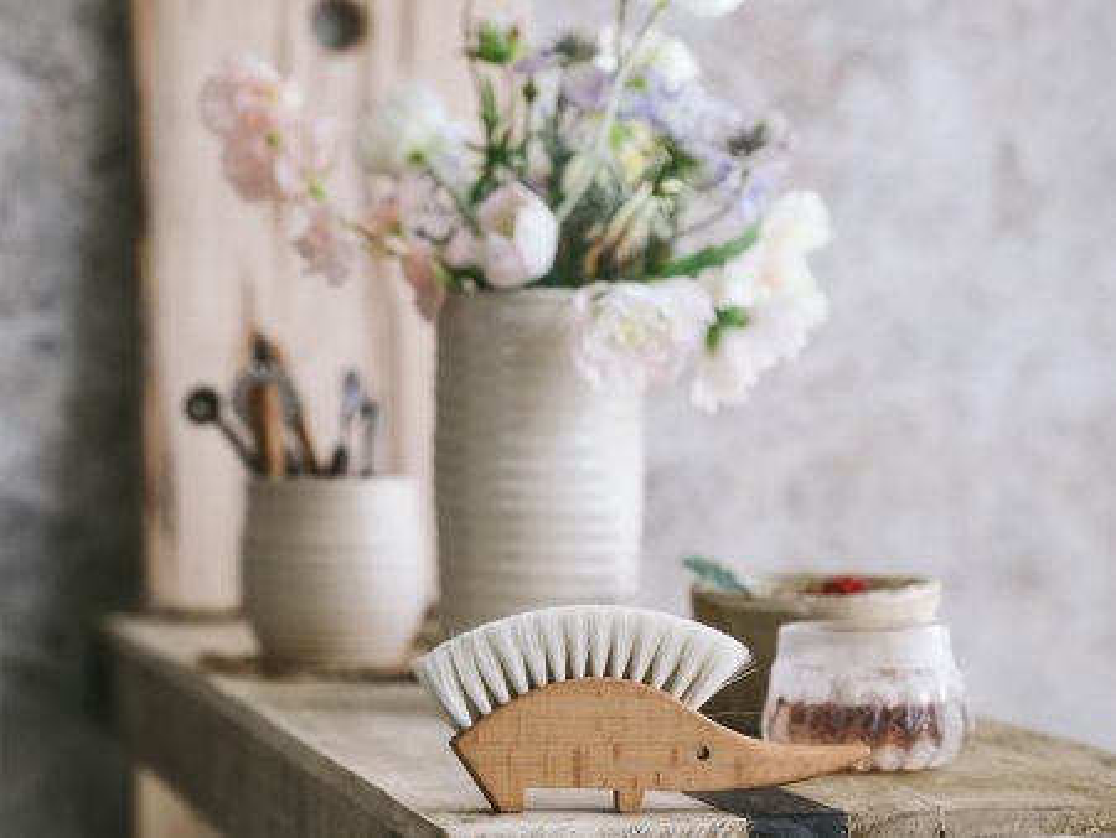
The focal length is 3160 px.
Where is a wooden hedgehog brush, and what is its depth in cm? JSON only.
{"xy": [603, 710], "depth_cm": 143.5}
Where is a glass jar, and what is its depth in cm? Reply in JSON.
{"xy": [869, 692], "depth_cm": 153.5}
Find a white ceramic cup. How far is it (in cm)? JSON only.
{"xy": [336, 568], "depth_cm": 190.3}
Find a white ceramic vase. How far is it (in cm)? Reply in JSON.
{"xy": [529, 464], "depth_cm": 177.9}
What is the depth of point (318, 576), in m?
1.904
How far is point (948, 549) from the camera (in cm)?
248.8
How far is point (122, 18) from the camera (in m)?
2.269
